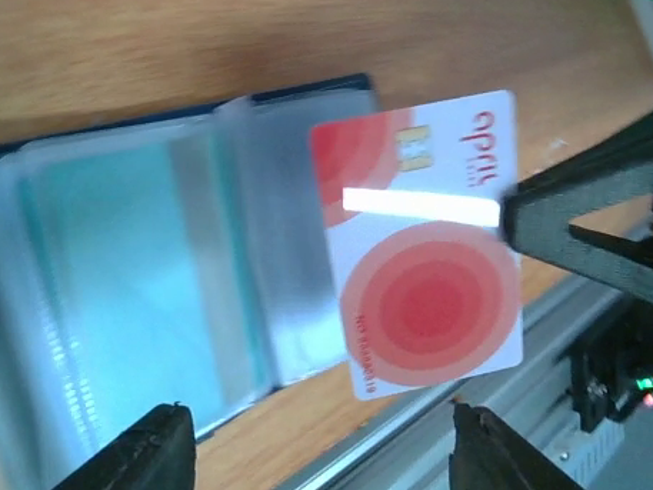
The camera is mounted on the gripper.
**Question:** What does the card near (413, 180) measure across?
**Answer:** 1.9 inches

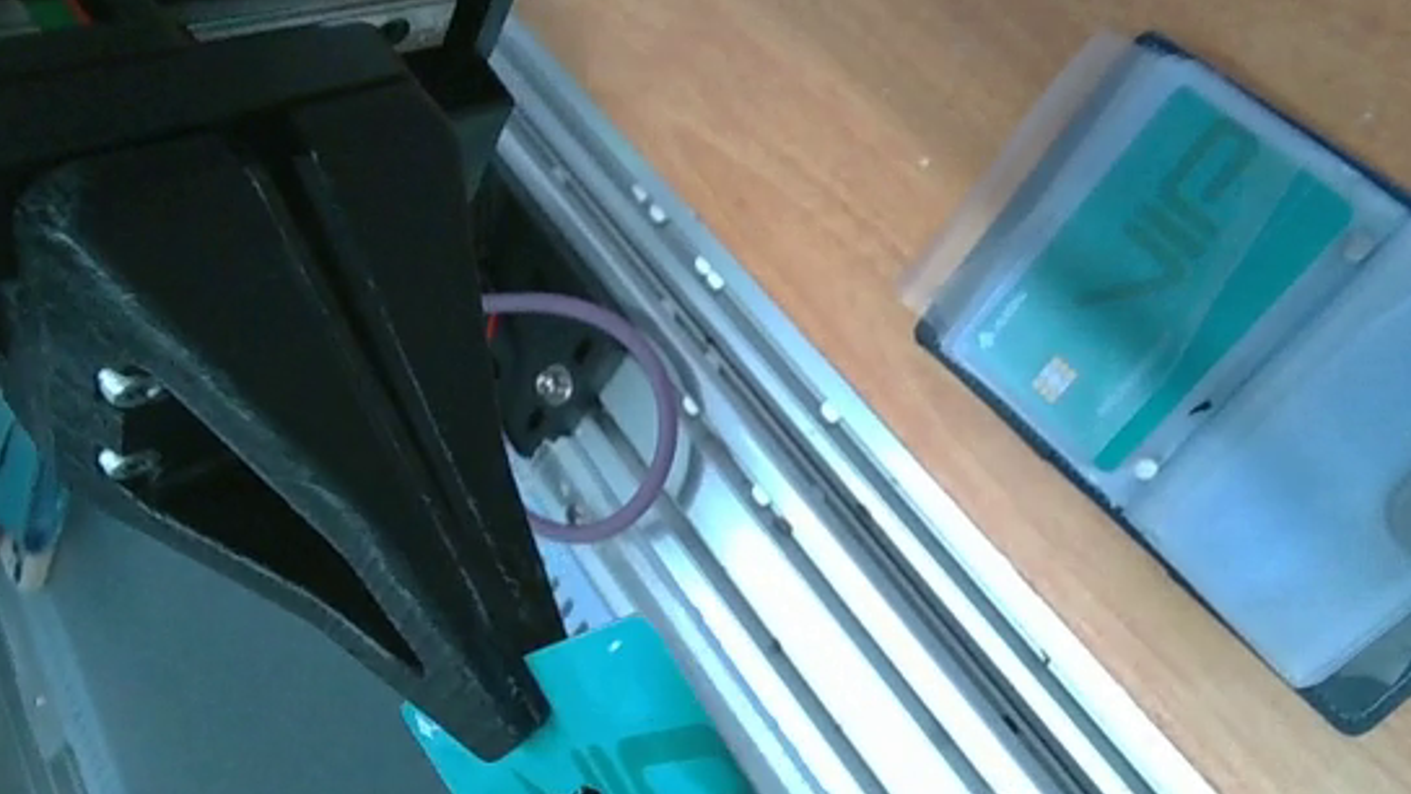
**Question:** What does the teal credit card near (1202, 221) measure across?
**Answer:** 2.1 inches

